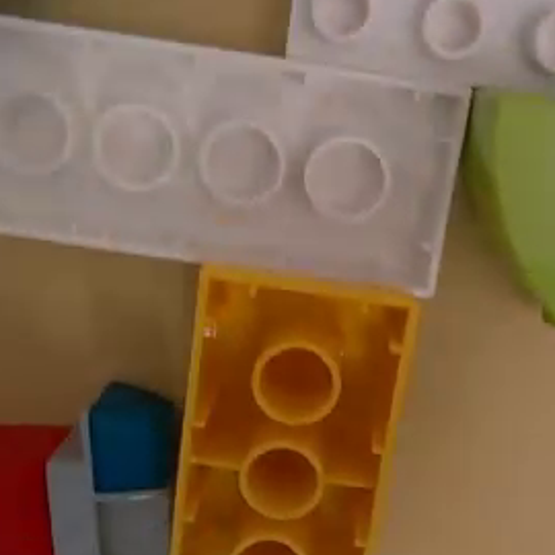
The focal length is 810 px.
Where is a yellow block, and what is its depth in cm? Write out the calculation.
Pixel: (299, 358)
Edges: (182, 454), (386, 479)
Size in pixels = sqrt((386 - 182)^2 + (479 - 454)^2) = 206 px
Actual size ≈ 3.2 cm
Distance from the camera = focal length * actual size / size in pixels = 810 * 3.2 / 206 = 12.6 cm
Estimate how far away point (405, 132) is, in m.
0.123
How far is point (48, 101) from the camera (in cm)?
12.1
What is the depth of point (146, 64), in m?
0.120
